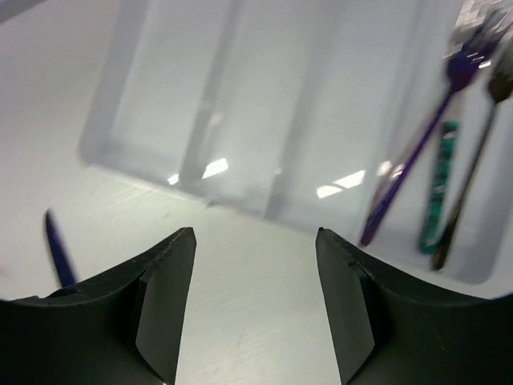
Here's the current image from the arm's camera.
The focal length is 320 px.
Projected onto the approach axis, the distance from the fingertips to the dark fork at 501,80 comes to 162 mm.
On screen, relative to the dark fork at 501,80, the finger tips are lower.
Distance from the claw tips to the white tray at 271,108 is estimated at 176 mm.
